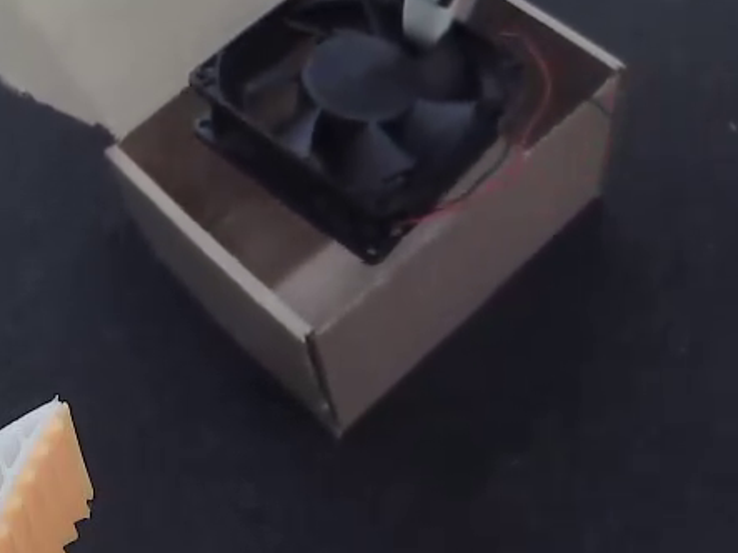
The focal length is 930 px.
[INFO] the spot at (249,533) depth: 36.2 cm.
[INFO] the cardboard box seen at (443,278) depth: 35.4 cm.
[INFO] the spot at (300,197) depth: 32.7 cm.
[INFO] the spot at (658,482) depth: 35.8 cm.
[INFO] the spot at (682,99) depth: 46.2 cm.
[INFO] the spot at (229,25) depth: 38.1 cm.
